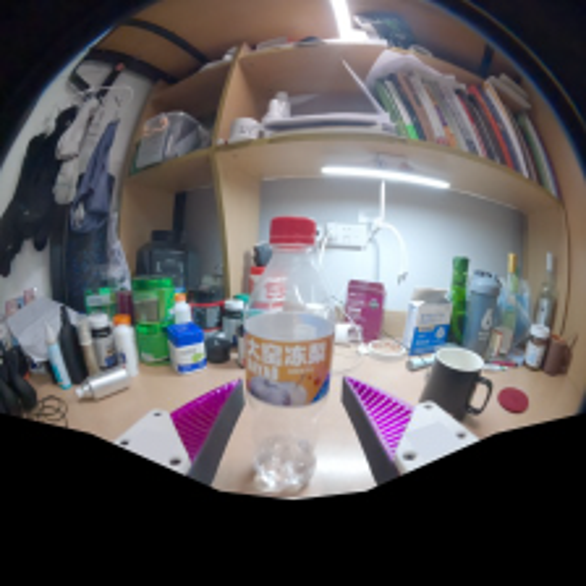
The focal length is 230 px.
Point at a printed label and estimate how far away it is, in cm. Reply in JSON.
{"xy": [278, 372], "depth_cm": 12.5}
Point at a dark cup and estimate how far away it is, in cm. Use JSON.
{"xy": [453, 375], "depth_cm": 23.8}
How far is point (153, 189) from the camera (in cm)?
63.7
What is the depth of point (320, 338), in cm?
12.9
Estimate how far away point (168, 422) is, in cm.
7.8
